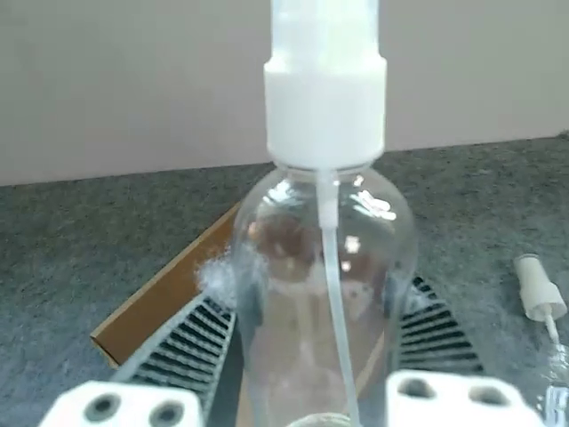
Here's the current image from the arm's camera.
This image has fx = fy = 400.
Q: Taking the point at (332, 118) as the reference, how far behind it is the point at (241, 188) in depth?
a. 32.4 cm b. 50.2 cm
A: a. 32.4 cm
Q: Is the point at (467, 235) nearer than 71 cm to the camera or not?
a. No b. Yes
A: b. Yes
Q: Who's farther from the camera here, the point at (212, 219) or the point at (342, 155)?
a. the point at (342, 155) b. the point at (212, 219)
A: b. the point at (212, 219)
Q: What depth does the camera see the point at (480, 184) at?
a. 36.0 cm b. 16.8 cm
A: a. 36.0 cm
